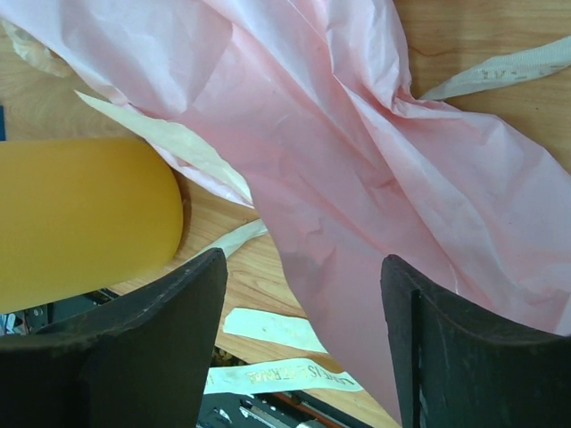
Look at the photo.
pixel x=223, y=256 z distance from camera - 14.9 centimetres
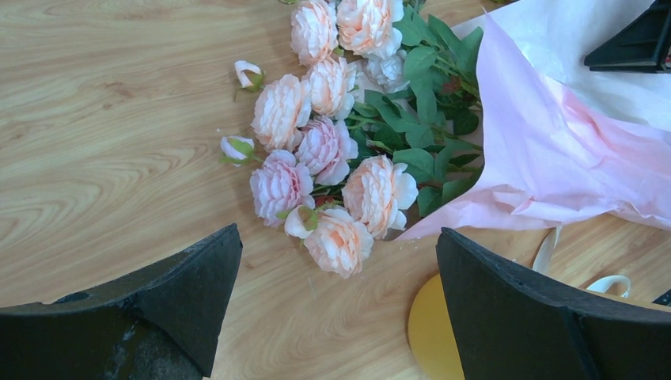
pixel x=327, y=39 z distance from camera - 32.4 centimetres
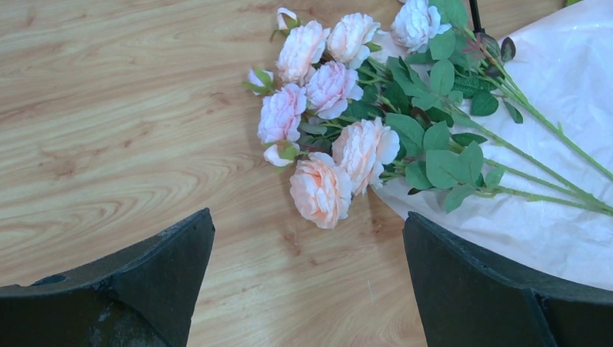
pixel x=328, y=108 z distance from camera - 33.1 centimetres
